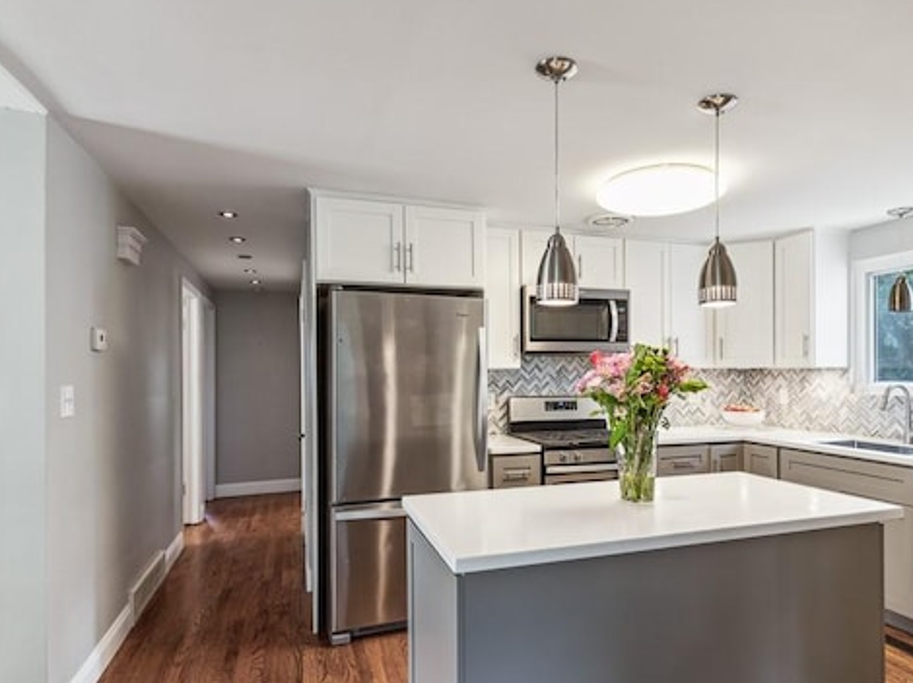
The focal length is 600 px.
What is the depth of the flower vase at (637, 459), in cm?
188.3
